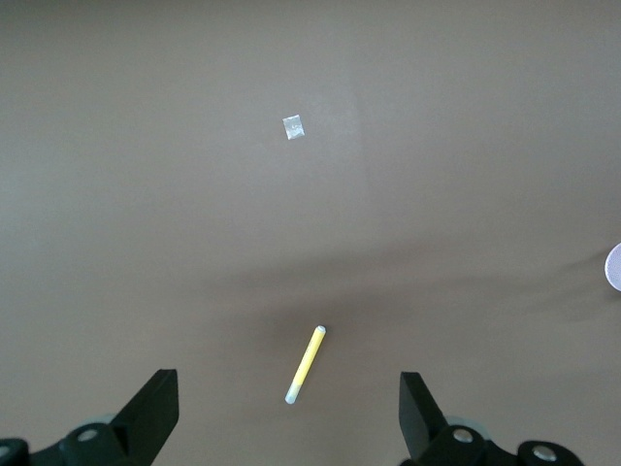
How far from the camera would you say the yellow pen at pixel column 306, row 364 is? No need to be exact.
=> 23 inches.
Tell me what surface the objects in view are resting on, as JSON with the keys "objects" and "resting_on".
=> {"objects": "the things in view", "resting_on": "a plain grey-brown surface"}
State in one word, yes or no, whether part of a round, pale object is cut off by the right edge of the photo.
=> Yes
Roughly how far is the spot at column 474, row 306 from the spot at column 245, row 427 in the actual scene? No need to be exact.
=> 16 inches.
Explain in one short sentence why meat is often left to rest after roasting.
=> Resting lets the juices settle back into the meat so it stays moist when cut.
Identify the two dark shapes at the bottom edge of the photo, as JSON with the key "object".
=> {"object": "gripper fingers"}
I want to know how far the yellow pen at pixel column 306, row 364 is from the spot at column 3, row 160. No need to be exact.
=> 21 inches.
